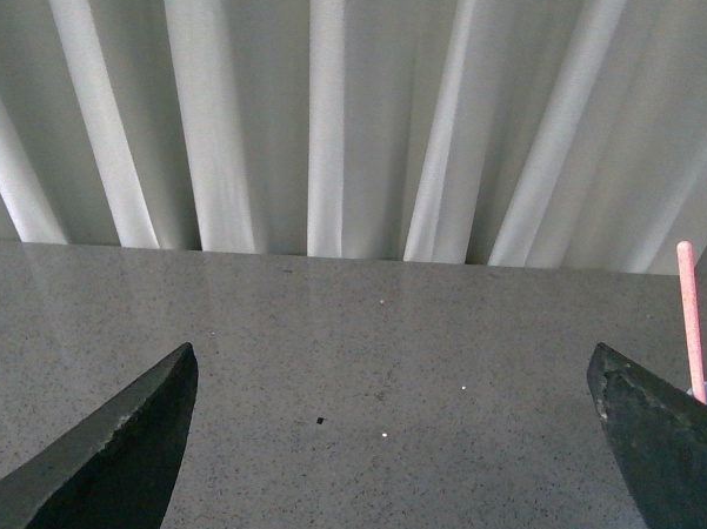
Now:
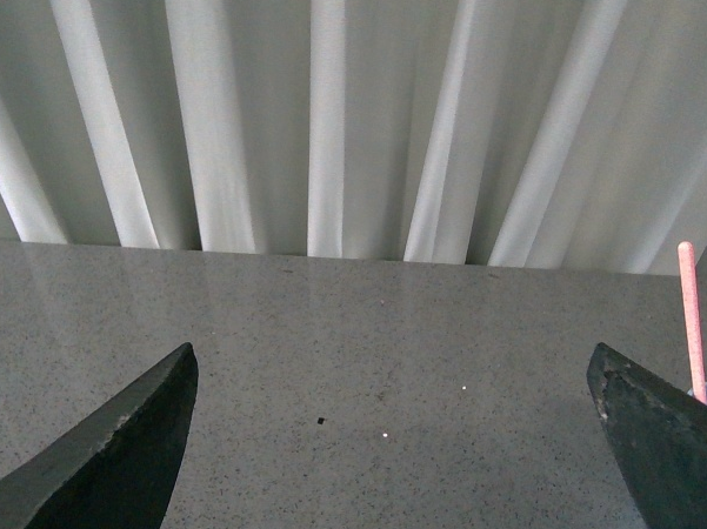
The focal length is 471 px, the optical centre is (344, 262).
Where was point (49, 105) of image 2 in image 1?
[49, 105]
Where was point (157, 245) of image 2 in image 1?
[156, 245]
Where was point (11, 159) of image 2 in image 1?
[11, 159]
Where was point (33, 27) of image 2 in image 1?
[32, 28]
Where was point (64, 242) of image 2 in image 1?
[64, 243]
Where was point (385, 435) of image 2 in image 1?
[384, 435]
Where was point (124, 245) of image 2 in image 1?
[123, 245]
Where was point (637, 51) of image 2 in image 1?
[636, 50]
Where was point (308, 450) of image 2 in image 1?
[308, 450]
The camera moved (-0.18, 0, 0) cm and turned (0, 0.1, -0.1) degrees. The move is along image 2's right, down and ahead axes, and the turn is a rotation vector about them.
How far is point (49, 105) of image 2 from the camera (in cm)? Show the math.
In image 1: (49, 105)
Lens distortion: small
Corrected for the turn = (49, 105) rotated by (0, -0.1, 0.1) degrees = (48, 104)
Disparity in x = 48 - 49 = -1 px, too small to triangulate
Estimated depth ~ 59.1 cm
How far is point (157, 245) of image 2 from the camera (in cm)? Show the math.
In image 1: (156, 245)
Lens distortion: small
Corrected for the turn = (156, 245) rotated by (0, -0.1, 0.1) degrees = (155, 245)
Disparity in x = 155 - 157 = -2 px, too small to triangulate
Estimated depth ~ 65.4 cm
